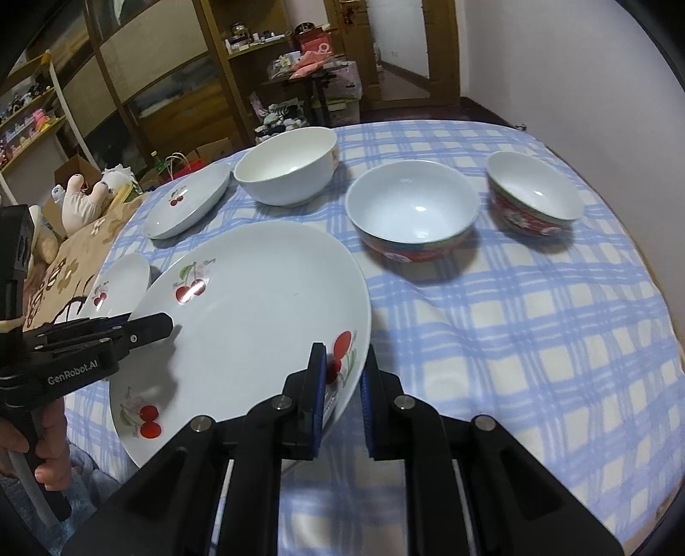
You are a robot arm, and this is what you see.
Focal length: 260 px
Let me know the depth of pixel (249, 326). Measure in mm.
around 167 millimeters
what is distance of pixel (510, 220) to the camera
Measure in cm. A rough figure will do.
around 21 centimeters
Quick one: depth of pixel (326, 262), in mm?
around 161 millimeters
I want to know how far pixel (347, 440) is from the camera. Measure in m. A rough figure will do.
around 0.15 meters
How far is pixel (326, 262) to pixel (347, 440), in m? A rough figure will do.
around 0.12 meters
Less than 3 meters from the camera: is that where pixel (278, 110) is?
yep
